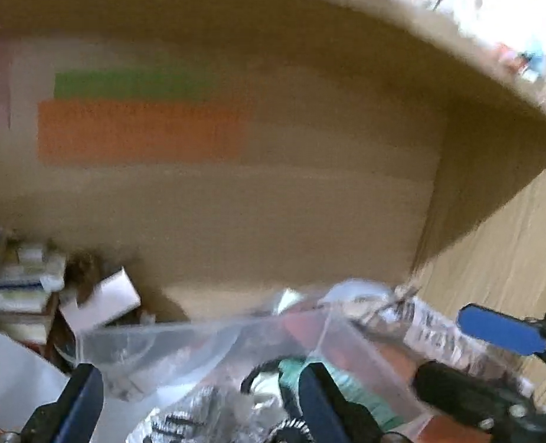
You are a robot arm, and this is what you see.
Query: Estimate how far from the lens the point at (414, 357) is. I need it in mm. Roughly is fine. Reply in plain English.
Result: I'd say 435 mm.
Query: what is distance of the point at (43, 387) to the camera
I need it in mm. Roughly is fine. Reply in plain English.
Result: Looks like 229 mm.
Query: How far apart are the wooden back panel at (143, 192) and the point at (59, 135) in real space, point to point (mm)? Roughly is fine. Reply in plain English.
Result: Estimated: 103 mm.
